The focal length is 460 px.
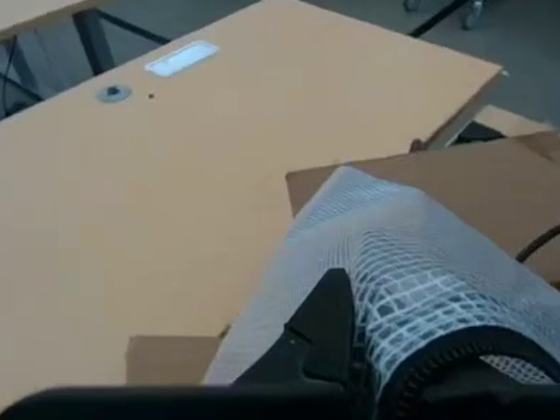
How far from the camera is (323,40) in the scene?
1216 millimetres

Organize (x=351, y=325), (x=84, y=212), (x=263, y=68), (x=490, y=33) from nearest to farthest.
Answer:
1. (x=351, y=325)
2. (x=84, y=212)
3. (x=263, y=68)
4. (x=490, y=33)

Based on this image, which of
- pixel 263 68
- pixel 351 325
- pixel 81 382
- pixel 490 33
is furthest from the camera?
pixel 490 33

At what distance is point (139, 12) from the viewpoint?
3.251m

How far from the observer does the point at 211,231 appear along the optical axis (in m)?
0.748

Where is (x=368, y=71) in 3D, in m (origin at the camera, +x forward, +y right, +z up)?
(1.087, 0.213, 0.332)

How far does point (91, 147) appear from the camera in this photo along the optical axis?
0.929 metres

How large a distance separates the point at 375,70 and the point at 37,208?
780mm

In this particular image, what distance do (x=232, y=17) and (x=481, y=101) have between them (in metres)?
0.747

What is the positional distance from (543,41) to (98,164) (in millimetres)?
2829

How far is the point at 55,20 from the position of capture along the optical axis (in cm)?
135.4

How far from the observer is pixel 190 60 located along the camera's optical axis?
3.831ft

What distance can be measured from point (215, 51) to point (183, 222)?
60.7cm

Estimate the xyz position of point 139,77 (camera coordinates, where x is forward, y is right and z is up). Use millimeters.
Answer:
(1120, -335, 319)

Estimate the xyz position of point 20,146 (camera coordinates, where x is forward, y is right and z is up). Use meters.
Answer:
(0.946, -0.517, 0.127)

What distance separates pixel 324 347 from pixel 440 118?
0.952 m

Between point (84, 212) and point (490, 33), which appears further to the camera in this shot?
point (490, 33)

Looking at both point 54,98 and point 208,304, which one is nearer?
point 208,304

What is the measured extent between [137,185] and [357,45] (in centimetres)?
69.3

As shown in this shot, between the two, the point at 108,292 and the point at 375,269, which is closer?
the point at 375,269

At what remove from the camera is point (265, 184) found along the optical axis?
2.687 feet

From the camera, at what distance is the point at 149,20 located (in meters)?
3.149

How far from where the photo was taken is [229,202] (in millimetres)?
792
